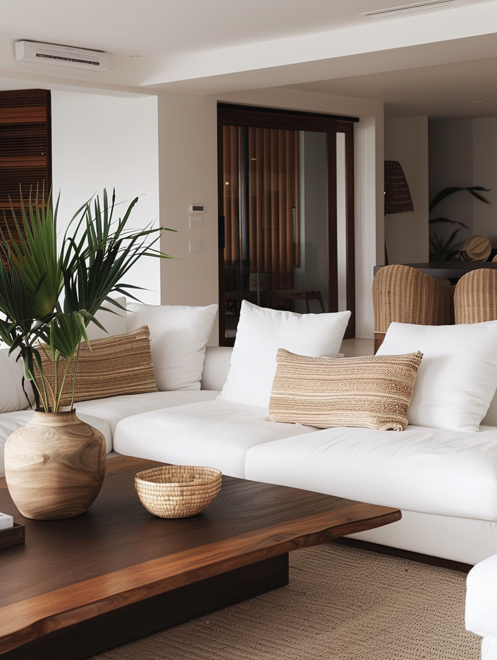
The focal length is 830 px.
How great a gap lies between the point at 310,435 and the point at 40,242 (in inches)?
56.4

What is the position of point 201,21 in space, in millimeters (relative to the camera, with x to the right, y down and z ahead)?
(-316, -2077, 5574)

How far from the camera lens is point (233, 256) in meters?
8.36

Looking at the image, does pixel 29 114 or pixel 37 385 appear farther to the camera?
pixel 29 114

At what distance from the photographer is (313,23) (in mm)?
5660

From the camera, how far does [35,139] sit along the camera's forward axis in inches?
297

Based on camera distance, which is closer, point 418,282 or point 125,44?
point 418,282

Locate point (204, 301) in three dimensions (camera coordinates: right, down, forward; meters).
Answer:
(-0.41, -0.26, 7.76)

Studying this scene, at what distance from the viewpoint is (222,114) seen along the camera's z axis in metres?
8.00

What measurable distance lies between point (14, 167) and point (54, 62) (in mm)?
1563

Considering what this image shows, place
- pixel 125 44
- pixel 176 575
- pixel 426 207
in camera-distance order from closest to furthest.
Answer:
pixel 176 575 → pixel 125 44 → pixel 426 207

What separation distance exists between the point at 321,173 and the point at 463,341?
594 centimetres

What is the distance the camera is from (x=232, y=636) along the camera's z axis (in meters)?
2.44

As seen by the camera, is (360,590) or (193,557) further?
(360,590)

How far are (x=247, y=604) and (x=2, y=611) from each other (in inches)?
43.5

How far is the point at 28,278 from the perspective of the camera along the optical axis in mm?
2314

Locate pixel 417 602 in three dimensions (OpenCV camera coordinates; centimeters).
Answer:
(54, 88, 266)

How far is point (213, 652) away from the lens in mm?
2338

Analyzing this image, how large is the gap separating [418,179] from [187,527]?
29.5 feet

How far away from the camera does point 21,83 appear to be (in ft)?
22.3

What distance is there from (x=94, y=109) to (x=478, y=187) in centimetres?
590

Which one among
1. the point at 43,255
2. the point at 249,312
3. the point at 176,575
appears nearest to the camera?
the point at 176,575

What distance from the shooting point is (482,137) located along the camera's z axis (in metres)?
11.3
